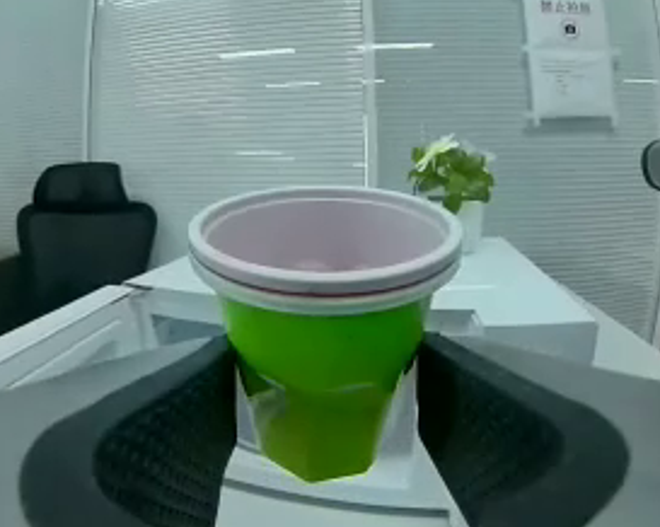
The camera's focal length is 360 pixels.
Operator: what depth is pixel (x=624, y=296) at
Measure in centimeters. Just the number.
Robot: 119.9
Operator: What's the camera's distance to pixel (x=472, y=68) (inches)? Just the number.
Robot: 40.9
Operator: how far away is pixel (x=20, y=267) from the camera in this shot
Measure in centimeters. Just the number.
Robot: 116.5
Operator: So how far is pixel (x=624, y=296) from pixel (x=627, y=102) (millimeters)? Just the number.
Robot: 717
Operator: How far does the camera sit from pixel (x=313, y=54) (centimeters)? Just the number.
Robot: 108.0
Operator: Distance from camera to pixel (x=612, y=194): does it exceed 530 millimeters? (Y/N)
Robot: Y
